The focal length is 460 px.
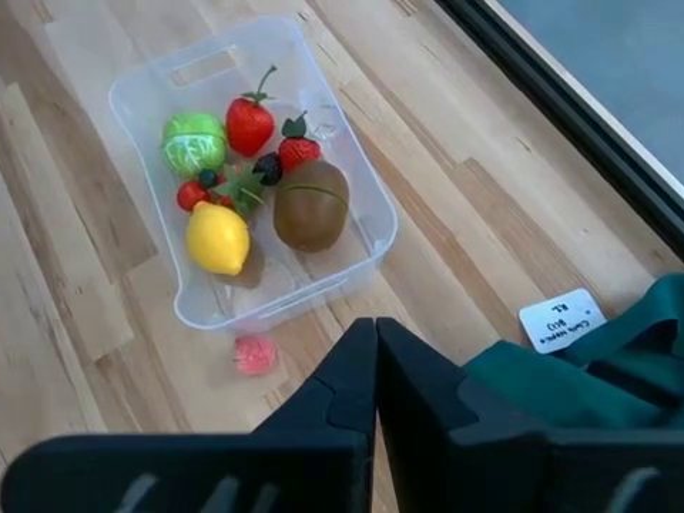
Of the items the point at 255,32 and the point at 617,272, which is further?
the point at 255,32

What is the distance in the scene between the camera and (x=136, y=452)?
0.03 m

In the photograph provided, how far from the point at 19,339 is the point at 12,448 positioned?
0.08 metres

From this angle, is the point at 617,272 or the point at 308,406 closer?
the point at 308,406

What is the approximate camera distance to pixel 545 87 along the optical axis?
400 millimetres

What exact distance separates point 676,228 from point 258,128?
332 millimetres

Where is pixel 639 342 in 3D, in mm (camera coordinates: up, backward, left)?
(-60, -322, -206)

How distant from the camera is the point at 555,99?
39.4cm

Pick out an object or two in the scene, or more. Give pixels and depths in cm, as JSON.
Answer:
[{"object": "green cloth", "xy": [669, 355], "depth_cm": 31.9}]

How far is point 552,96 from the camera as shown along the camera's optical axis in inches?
15.56

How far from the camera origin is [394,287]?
14.14 inches

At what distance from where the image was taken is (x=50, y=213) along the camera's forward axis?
381 mm

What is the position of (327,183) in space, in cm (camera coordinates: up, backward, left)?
(5.1, -32.2, 1.1)

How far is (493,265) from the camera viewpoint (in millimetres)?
364

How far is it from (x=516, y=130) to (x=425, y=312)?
0.601 feet

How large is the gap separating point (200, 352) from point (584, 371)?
0.28 m

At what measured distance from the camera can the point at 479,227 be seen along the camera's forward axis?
1.229 feet

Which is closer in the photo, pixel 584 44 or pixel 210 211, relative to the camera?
pixel 210 211
